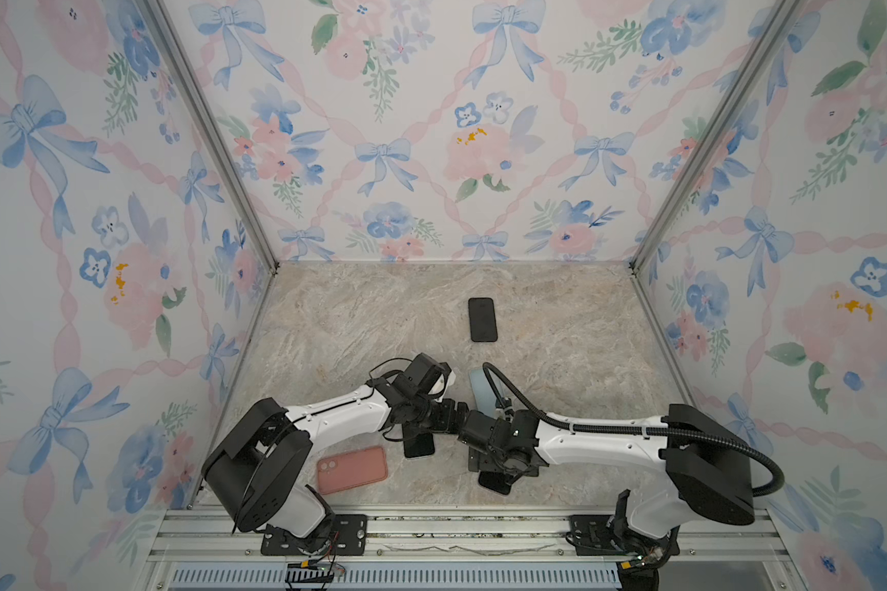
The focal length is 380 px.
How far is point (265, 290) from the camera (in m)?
1.23
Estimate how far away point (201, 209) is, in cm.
90.4
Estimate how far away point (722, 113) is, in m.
0.88
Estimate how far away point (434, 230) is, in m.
1.18
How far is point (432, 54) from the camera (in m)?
0.81
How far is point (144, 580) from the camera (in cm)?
71.5
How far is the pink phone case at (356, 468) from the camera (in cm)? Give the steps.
Opposite edges: (326, 476), (386, 460)
Real size ≈ 13.4 cm
Size in pixels = √((386 − 326)² + (476 − 460)²) = 62 px
Distance from the camera = focal length × real size ÷ size in pixels = 380 × 13.4 ÷ 62 = 82.1 cm
